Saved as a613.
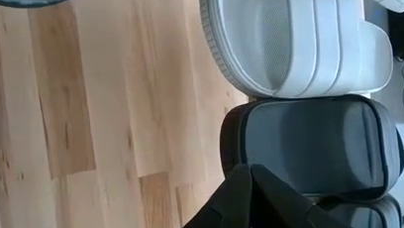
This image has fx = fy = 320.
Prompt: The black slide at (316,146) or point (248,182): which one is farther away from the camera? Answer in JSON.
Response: {"result": "black slide at (316,146)"}

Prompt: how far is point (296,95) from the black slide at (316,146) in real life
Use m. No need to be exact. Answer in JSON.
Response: {"result_m": 0.05}

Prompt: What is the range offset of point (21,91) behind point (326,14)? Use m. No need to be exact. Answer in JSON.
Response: {"result_m": 0.06}

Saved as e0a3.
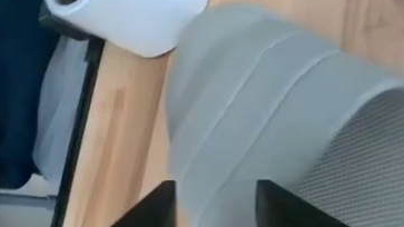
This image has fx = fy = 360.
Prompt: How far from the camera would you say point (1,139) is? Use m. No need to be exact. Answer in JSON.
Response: {"result_m": 0.75}

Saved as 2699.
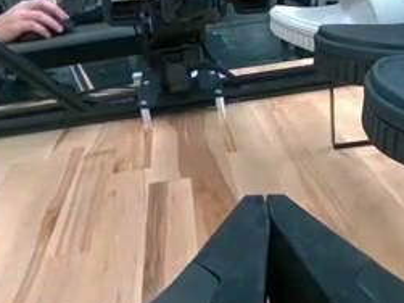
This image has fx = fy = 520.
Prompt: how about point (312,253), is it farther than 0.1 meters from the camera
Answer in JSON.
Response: {"result": false}

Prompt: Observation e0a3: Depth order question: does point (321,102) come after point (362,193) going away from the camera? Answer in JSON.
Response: {"result": false}

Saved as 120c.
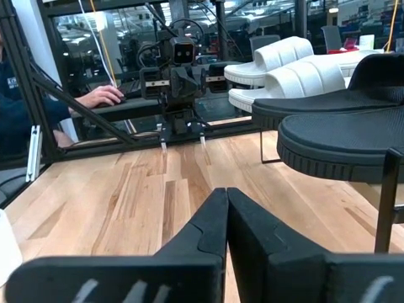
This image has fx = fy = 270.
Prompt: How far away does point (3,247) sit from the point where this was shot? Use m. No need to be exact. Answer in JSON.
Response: {"result_m": 0.34}

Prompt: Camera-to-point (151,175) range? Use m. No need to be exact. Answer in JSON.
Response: {"result_m": 0.60}

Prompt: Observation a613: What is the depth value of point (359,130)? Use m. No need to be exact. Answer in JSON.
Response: {"result_m": 0.30}

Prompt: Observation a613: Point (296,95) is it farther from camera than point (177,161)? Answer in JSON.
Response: {"result": false}

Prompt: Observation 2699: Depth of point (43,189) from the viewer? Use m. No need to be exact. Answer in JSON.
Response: {"result_m": 0.59}

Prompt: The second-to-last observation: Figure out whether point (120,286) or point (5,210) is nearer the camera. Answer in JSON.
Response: {"result": "point (120,286)"}

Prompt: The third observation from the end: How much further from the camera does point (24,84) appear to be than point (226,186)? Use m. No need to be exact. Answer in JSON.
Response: {"result_m": 0.59}

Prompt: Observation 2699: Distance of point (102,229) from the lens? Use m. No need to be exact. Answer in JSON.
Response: {"result_m": 0.49}

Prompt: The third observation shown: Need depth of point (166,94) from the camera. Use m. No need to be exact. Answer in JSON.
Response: {"result_m": 0.76}

